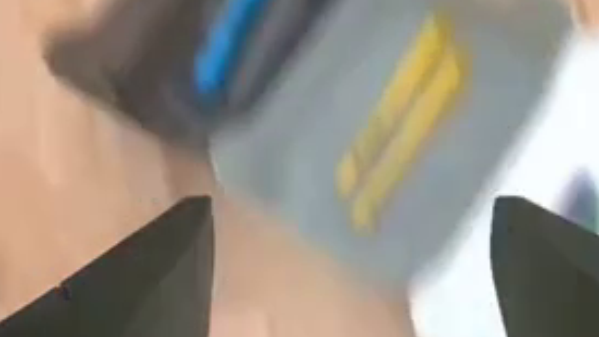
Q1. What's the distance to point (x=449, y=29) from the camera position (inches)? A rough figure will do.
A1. roughly 19 in

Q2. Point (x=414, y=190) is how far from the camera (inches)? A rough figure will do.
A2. roughly 18 in

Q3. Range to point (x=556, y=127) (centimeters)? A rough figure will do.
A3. roughly 45 cm

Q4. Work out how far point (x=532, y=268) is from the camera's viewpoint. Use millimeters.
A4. roughly 94 mm

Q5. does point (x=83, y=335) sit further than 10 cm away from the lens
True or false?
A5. false

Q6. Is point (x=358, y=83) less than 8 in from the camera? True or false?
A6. false

